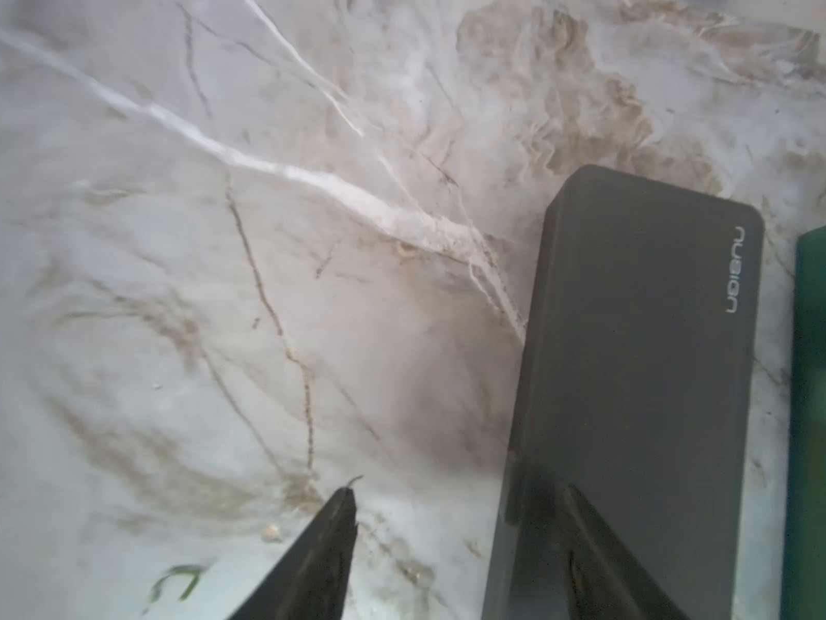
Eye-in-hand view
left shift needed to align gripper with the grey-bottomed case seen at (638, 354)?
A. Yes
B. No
B.
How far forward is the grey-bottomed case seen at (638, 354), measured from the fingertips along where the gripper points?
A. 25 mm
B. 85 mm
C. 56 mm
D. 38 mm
A.
